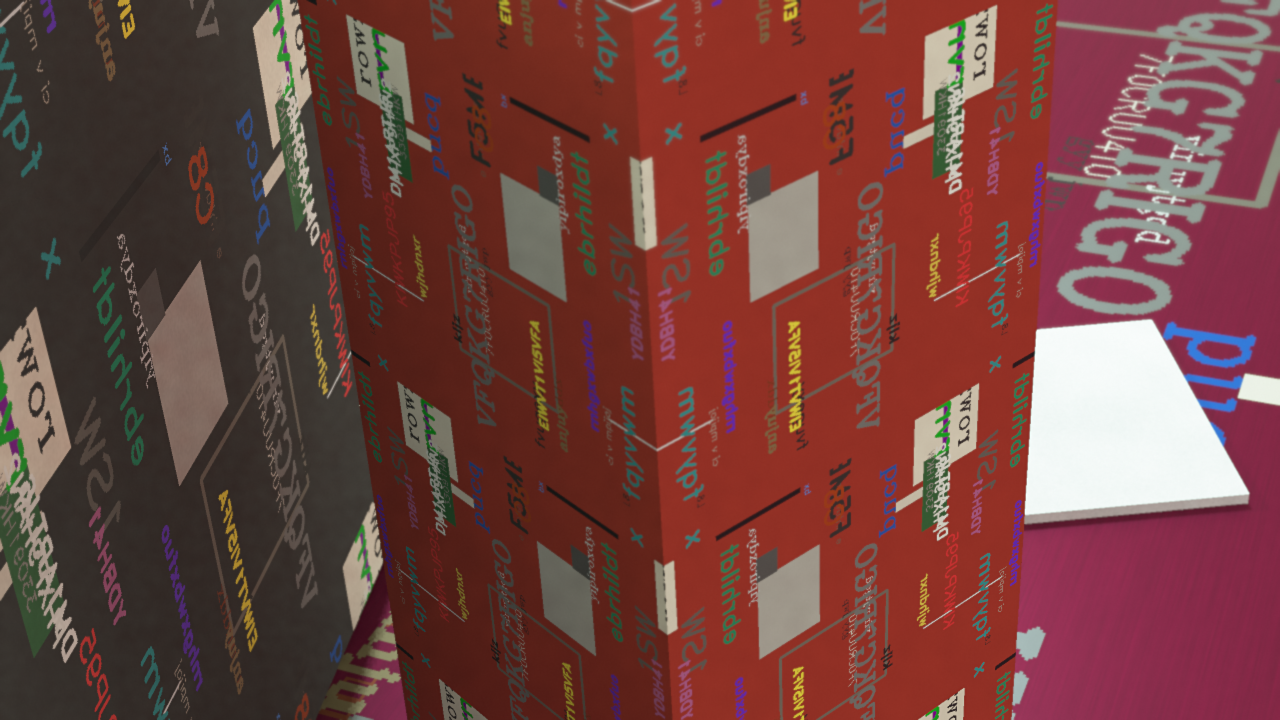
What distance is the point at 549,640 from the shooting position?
282 mm

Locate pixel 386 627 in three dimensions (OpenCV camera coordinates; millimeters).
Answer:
(-51, 54, 411)

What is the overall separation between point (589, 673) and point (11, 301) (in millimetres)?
90

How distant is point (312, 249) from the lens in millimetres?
373

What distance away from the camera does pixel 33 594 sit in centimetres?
26.9

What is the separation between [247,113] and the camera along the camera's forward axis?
1.107 feet

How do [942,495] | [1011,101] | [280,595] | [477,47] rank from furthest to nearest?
[280,595]
[942,495]
[1011,101]
[477,47]

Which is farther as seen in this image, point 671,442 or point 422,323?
point 422,323

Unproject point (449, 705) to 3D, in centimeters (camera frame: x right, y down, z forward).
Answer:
(-3.0, 5.4, 31.9)

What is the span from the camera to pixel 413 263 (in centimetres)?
26.9

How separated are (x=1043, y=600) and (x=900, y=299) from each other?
16.5 centimetres

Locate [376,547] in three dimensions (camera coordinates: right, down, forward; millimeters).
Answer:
(-55, 39, 422)

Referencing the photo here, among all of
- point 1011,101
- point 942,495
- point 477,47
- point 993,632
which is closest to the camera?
point 477,47

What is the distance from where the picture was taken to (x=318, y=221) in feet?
1.233

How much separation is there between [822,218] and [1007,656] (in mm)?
101

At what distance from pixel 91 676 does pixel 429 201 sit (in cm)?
8.7

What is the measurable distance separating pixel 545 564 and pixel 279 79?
0.392 feet

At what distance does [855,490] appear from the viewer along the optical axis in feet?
0.886

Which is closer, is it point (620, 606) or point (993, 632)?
point (620, 606)

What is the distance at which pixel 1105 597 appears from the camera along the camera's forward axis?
407mm

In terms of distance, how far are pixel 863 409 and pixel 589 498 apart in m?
0.038

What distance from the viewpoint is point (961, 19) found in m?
0.246

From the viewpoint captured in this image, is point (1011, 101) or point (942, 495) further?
point (942, 495)
